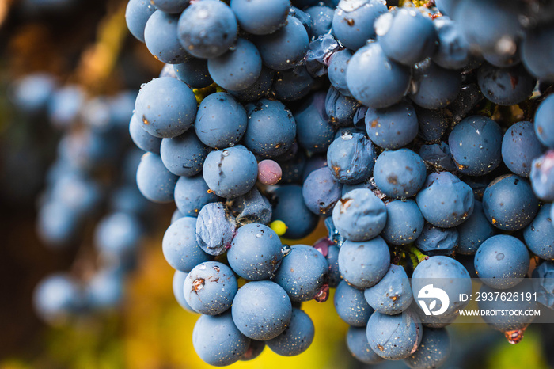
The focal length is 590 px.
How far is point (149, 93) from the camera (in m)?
0.132
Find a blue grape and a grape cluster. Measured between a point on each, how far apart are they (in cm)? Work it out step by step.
Blue grape: at (377, 77), depth ≈ 12.0 cm
Grape cluster: at (85, 192), depth ≈ 24.9 cm
Offset in the image plane ≈ 10.5 cm
Depth offset = 24.9 - 12.0 = 12.9 cm
Total distance = sqrt(offset in the image plane^2 + depth offset^2) = sqrt(10.5^2 + 12.9^2) = 16.6 cm
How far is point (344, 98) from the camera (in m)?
0.138
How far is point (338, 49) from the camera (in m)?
0.136
